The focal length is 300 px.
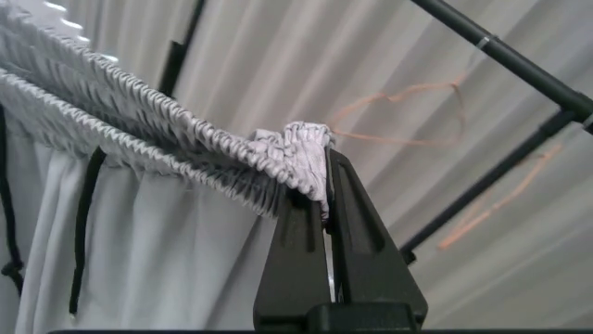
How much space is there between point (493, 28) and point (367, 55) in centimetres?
41.2

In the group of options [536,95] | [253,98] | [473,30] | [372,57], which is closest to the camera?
[473,30]

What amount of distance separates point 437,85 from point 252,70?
32.12 inches

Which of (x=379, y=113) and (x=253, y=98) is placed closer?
(x=379, y=113)

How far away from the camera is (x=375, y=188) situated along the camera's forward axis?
124.3cm

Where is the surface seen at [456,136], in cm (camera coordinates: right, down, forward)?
(58.3, -11.0, 107.5)

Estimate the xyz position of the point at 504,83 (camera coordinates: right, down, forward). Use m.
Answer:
(0.689, -0.274, 0.973)

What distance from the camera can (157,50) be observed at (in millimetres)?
1629

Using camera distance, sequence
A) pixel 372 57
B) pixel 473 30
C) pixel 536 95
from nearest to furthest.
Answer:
pixel 473 30
pixel 536 95
pixel 372 57

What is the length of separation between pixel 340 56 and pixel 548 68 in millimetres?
678

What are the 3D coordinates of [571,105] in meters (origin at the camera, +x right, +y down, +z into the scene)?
(0.470, -0.106, 0.503)

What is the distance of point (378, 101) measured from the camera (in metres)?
1.171

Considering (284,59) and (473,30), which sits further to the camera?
(284,59)

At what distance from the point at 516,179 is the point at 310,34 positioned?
93.5 centimetres

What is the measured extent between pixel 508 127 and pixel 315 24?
80.6 cm

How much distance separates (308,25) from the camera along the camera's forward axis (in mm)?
1229

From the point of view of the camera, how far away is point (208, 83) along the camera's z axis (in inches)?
61.58

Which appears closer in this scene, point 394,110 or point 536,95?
point 536,95

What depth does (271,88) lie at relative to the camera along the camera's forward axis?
1385mm

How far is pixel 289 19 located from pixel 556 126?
3.502 ft

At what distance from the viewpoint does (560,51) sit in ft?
2.924

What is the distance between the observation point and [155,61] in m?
1.660

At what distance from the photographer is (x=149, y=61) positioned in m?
1.675
